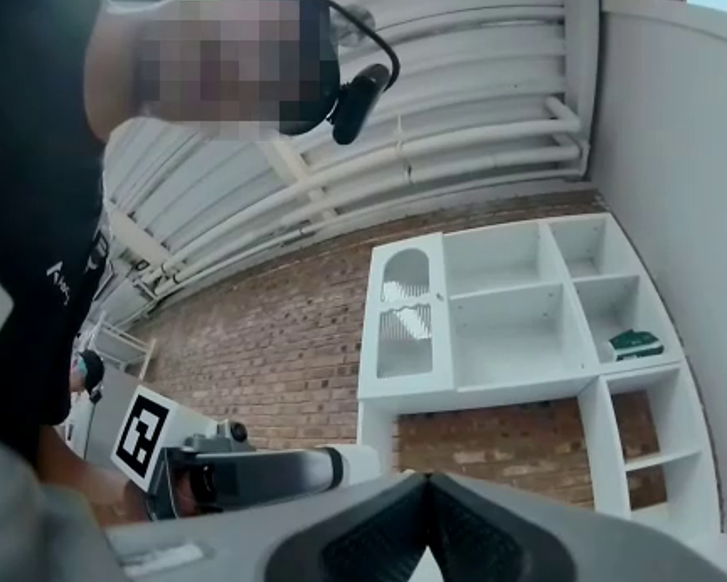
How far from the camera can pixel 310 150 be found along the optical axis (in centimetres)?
187.5

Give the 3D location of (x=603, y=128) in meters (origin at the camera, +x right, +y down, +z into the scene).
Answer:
(1.294, -1.063, 0.985)

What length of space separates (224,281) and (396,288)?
6.829 feet

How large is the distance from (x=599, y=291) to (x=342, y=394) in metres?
1.17

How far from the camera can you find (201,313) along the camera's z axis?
2336 millimetres

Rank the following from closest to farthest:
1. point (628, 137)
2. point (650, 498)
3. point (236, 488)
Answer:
point (236, 488) → point (650, 498) → point (628, 137)

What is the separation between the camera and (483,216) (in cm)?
145.6

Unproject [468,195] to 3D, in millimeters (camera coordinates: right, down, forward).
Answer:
(662, -655, 1577)

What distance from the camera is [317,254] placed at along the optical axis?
1943mm

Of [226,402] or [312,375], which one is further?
[226,402]

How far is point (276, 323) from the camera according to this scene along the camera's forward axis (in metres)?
1.68

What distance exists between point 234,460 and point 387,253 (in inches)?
39.34

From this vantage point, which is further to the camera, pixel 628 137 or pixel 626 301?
pixel 628 137

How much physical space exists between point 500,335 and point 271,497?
0.98m

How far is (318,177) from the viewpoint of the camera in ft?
5.22

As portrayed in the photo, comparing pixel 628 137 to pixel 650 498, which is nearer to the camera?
pixel 650 498

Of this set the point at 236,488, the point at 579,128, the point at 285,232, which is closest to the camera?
the point at 236,488

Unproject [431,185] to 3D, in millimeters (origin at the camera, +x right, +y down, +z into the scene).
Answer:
(408, -690, 1582)

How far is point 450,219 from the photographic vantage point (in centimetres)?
155.8

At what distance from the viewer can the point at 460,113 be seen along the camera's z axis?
1.48m

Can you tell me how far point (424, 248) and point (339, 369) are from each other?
715mm

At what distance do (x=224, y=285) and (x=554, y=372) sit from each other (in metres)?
2.64

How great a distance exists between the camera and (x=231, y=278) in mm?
2411
